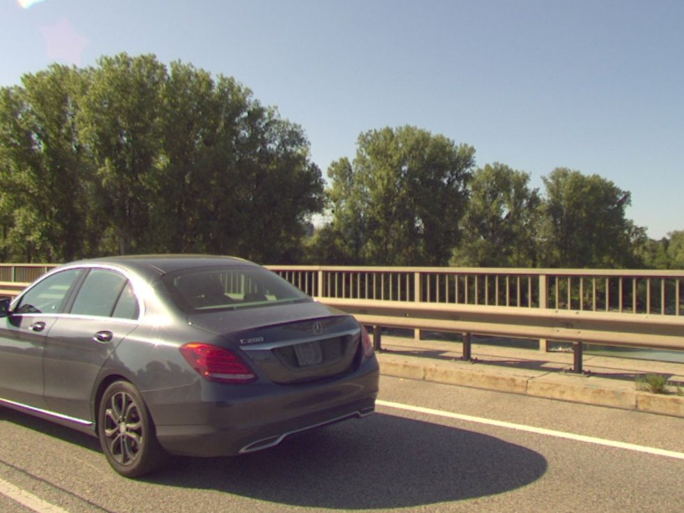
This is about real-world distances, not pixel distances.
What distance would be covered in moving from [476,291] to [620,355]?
77.2 inches

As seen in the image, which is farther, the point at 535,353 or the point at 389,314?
the point at 535,353

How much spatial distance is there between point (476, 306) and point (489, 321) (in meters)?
0.20

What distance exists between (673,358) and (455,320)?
95.6 inches

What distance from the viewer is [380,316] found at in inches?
176

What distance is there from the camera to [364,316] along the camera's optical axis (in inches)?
174

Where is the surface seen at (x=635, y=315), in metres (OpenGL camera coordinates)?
(2.68, -0.52, -6.33)

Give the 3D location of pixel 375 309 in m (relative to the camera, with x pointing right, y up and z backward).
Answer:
(0.23, -0.35, -4.67)

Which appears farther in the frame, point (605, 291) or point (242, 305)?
point (605, 291)

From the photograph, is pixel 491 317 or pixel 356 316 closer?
pixel 356 316

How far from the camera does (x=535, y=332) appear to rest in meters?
7.03

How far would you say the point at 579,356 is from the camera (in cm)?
797

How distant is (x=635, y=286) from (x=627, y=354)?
77 centimetres

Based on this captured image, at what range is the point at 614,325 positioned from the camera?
655 centimetres

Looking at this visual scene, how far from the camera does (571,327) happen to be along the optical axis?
6.84 m

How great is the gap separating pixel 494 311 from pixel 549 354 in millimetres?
1316

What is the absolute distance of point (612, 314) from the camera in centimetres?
649

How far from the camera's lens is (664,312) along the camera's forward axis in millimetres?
7605

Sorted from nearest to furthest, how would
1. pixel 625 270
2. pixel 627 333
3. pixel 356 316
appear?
pixel 356 316 < pixel 627 333 < pixel 625 270

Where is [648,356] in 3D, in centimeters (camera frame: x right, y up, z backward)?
(347, -110, -787)

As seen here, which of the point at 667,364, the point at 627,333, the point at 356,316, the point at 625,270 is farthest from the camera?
the point at 625,270

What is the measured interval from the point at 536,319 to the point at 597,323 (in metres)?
0.62

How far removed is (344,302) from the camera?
4.85 m
